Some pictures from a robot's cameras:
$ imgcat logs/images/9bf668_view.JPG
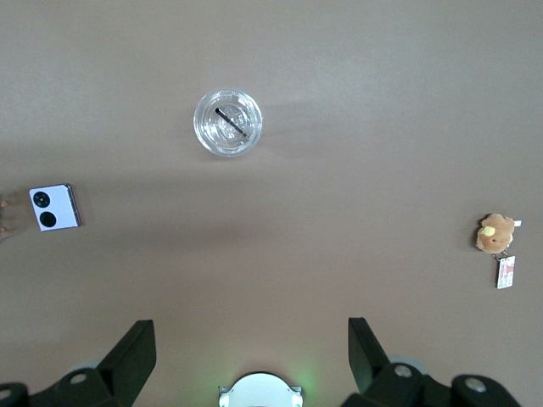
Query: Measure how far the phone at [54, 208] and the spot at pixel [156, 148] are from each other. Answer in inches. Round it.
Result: 9 inches.
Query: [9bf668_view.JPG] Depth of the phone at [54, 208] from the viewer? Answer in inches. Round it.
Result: 25 inches.
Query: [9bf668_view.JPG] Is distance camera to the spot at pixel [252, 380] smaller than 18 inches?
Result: No.
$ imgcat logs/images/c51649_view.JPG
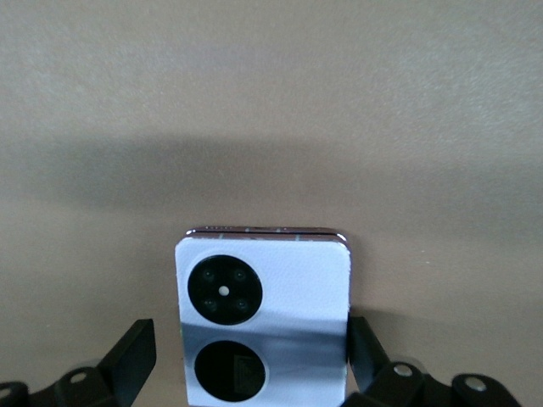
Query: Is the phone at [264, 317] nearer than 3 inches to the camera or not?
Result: No.
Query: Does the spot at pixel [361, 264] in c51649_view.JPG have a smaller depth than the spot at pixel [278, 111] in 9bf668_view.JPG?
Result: Yes.
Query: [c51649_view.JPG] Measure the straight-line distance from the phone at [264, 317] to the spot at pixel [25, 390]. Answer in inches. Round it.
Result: 3 inches.
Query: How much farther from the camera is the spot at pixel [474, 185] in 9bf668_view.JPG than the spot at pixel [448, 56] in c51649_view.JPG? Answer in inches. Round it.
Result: 20 inches.
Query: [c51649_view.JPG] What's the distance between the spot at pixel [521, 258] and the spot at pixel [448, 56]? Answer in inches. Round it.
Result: 3 inches.
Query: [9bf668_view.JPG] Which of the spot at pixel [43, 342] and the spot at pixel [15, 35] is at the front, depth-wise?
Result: The spot at pixel [15, 35].
